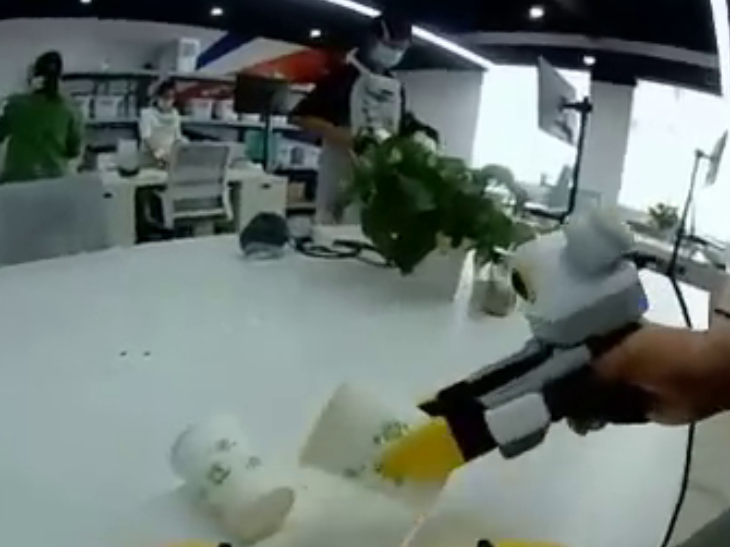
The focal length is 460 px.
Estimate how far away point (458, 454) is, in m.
0.232
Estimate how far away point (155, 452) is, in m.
0.403
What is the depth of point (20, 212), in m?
0.867
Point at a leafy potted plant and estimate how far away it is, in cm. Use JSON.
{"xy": [432, 210], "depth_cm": 80.3}
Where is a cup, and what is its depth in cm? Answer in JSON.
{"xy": [247, 491], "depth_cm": 30.0}
